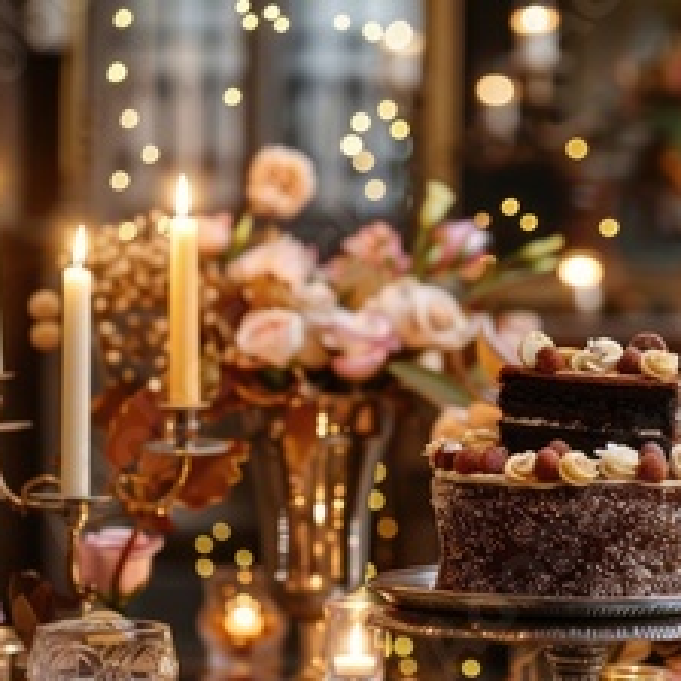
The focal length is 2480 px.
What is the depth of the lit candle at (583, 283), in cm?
572.3
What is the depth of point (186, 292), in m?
2.203
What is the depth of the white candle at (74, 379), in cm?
206.2
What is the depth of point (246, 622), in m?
2.520
